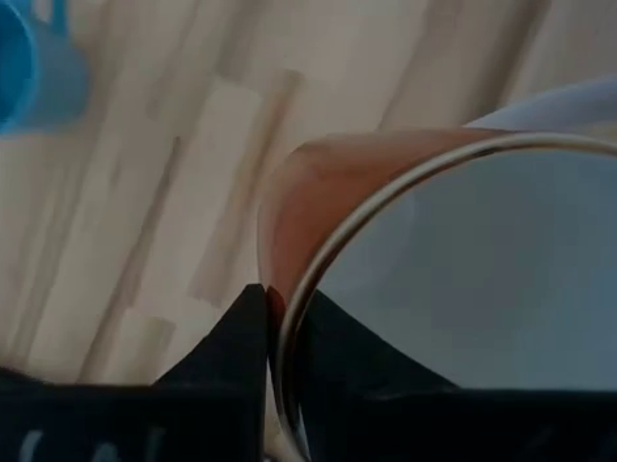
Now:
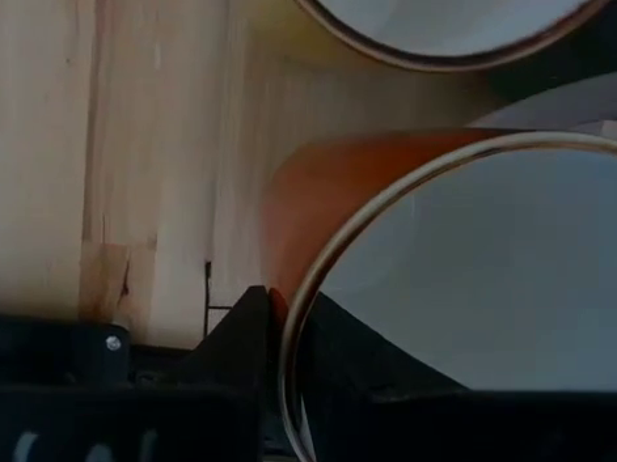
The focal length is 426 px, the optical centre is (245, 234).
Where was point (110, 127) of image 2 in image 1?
hidden
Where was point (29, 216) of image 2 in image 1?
hidden
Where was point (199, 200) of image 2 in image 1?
hidden
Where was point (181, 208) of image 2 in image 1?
hidden
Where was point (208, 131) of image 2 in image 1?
hidden
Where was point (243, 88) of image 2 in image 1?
hidden
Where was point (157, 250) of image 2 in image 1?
hidden
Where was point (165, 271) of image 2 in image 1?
hidden
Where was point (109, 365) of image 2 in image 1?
out of view
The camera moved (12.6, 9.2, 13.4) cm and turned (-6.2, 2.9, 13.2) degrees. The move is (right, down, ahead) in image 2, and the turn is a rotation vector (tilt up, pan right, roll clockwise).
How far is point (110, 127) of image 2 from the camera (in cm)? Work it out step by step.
Match in image 1: hidden, so can't triangulate
Depth by eye ≈ 24.9 cm
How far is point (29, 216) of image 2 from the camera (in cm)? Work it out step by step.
Match in image 1: hidden, so can't triangulate
Depth by eye ≈ 26.1 cm
